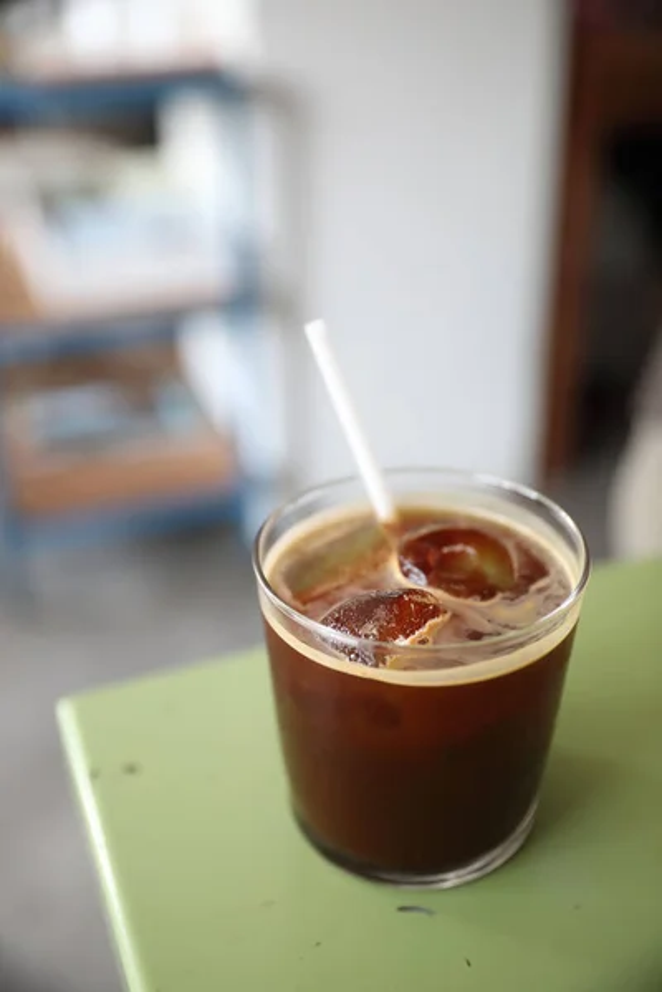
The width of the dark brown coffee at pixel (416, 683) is 7.6 cm.
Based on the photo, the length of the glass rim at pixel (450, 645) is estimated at 8.4 cm.
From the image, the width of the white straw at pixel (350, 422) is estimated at 0.5 cm.
